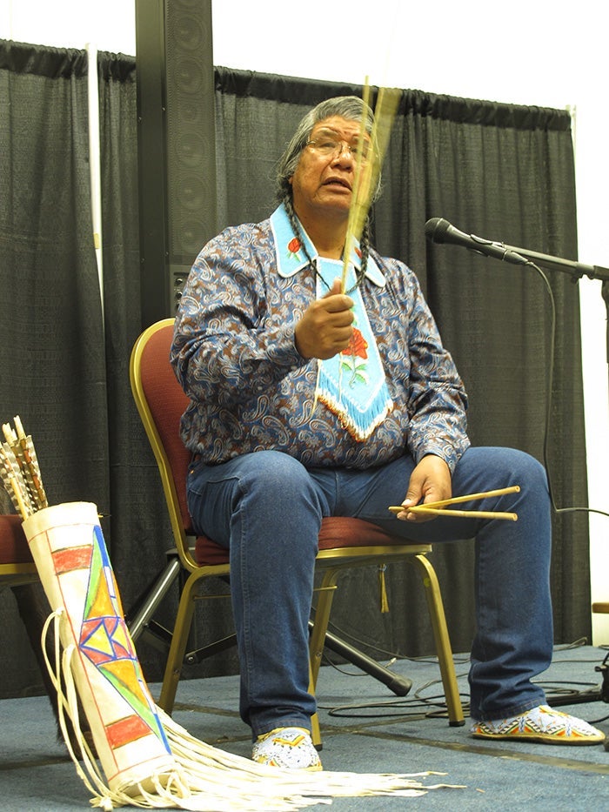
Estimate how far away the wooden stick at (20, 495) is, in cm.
476.6
